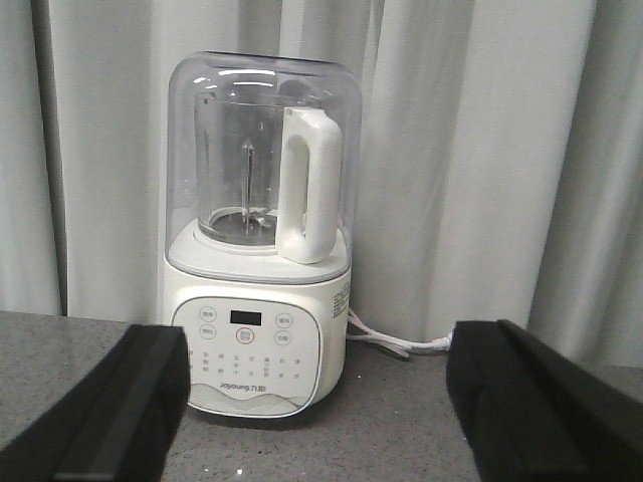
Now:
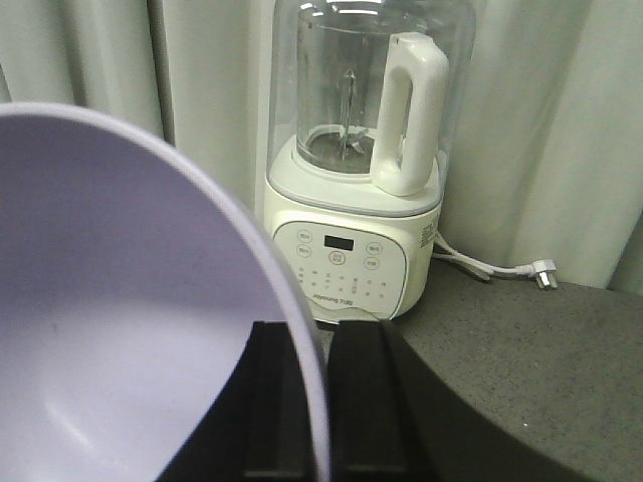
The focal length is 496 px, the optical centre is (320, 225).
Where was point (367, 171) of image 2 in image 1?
[272, 242]
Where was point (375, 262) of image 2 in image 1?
[286, 336]
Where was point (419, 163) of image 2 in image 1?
[323, 227]
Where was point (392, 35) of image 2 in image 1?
[286, 108]
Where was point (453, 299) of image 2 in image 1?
[374, 380]
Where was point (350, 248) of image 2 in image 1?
[258, 323]
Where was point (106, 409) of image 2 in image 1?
out of view
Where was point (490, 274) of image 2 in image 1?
[409, 350]
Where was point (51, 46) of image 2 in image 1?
out of view
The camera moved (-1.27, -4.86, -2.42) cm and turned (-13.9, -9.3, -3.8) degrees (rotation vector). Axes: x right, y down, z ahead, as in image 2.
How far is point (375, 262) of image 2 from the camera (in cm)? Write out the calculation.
Match in image 1: (286, 336)
Lens distortion: small
Corrected for the turn = (286, 336) rotated by (13.9, 9.3, 3.8) degrees = (364, 214)
Disparity in y = 214 - 262 = -48 px
Pixels from centre = 214 - 225 = -11 px
Depth = (focal length × move down - pixels from centre × move ahead) / disparity = (496 × (-4.86) - (-11) × (-2.42)) / (-48) = (-2410.56 - 26.62) / (-48) = -2437.18 / (-48) = 50.8 cm
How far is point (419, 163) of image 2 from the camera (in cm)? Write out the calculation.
Match in image 1: (323, 227)
Lens distortion: small
Corrected for the turn = (323, 227) rotated by (13.9, 9.3, 3.8) degrees = (410, 106)
Disparity in y = 106 - 163 = -57 px
Pixels from centre = 106 - 225 = -119 px
Depth = (focal length × move down - pixels from centre × move ahead) / disparity = (496 × (-4.86) - (-119) × (-2.42)) / (-57) = (-2410.56 - 287.98) / (-57) = -2698.54 / (-57) = 47.3 cm
